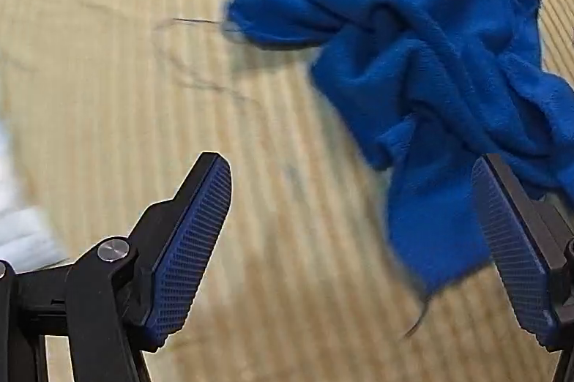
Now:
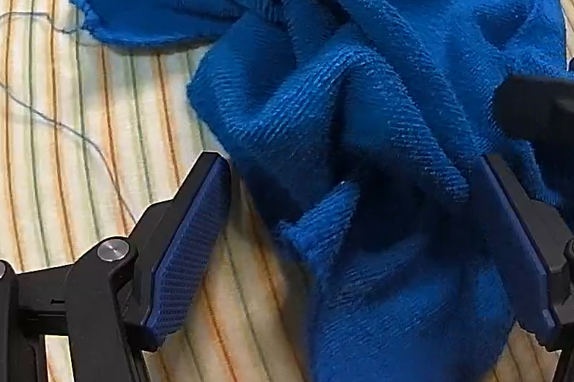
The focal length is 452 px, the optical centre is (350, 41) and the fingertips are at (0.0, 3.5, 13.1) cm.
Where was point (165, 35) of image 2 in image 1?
[295, 37]
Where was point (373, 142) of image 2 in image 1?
[424, 95]
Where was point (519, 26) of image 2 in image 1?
[508, 43]
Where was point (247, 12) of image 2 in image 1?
[349, 23]
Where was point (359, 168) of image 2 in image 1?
[415, 112]
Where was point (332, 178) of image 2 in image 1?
[399, 117]
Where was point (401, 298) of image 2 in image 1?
[441, 195]
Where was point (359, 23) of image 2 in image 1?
[416, 29]
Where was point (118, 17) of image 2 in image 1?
[264, 25]
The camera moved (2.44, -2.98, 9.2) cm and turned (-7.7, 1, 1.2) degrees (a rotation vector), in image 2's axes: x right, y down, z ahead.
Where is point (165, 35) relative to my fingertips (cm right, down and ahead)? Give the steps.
In image 1: (295, 37)
Lens distortion: small
Without the rotation = (295, 37) rotated by (7.7, -1, -1.2) degrees = (286, -23)
Shift in x = 286 - 165 = 121 px
Pixels from centre = 286 - 350 = -64 px
Depth = (focal length · move right - pixels from centre · move ahead) / shift = (452 · 2.44 - (-64) · 9.2) / 121 = (1102.88 - (-588.8)) / 121 = 1691.68 / 121 = 14.0 cm
Right of the camera ≈ -6.1 cm
Down from the camera ≈ -0.2 cm
Offset = (right, down, depth) - fingertips = (-6.1, -0.2, 14.0) - (0.0, 3.5, 13.1) = (-6.1, -3.7, 0.9) cm
Between the fingers? no
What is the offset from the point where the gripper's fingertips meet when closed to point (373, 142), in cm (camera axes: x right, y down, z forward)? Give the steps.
In image 1: (424, 95)
Lens distortion: small
Without the rotation = (424, 95) rotated by (7.7, -1, -1.2) degrees = (416, 32)
Shift in y = 32 - 142 = -110 px
Pixels from centre = 32 - 41 = -9 px
Depth = (focal length · move down - pixels from centre · move ahead) / shift = (452 · (-2.98) - (-9) · 9.2) / (-110) = (-1346.96 - (-82.8)) / (-110) = -1264.16 / (-110) = 11.5 cm
Right of the camera = (x - centre x) · depth / focal length = (373 - 350) · 11.5 / 452 = 0.6 cm
Down from the camera = (y - centre y) · depth / focal length = (142 - 41) · 11.5 / 452 = 2.6 cm
Offset = (right, down, depth) - fingertips = (0.6, 2.6, 11.5) - (0.0, 3.5, 13.1) = (0.6, -0.9, -1.6) cm
Between the fingers? maybe
